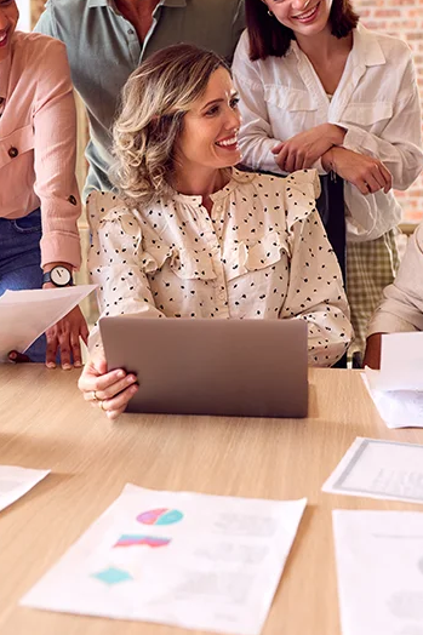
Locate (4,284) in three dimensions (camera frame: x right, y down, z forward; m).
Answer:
(-0.53, -0.09, 2.45)

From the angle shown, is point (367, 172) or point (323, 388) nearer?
point (323, 388)

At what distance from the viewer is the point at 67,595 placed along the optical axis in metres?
0.95

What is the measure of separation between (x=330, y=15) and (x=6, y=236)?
107cm

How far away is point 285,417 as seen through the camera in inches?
62.8

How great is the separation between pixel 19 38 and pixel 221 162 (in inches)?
23.5

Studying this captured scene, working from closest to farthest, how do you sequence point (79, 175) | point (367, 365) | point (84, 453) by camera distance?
point (84, 453)
point (367, 365)
point (79, 175)

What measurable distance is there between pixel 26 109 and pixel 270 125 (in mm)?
758

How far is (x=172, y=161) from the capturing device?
2245 mm

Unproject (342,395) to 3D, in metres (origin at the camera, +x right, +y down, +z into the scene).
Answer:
(0.24, 0.14, 1.74)

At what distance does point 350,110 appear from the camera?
8.50 ft

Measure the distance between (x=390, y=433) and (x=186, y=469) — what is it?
37 centimetres

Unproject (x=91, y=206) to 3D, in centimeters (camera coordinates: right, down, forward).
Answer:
(-28, -26, 219)

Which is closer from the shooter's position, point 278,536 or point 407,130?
point 278,536

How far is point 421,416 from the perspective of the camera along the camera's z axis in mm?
1581

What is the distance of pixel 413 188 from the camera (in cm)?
651

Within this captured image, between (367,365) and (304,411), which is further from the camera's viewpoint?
(367,365)

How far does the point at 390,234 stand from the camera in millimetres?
2827

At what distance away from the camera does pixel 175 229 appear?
2.19 metres

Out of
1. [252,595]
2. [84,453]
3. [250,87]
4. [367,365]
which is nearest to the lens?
[252,595]

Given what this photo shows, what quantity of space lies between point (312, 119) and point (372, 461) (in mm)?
1487

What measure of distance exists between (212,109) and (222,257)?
0.35 metres

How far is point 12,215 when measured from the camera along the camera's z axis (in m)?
2.39
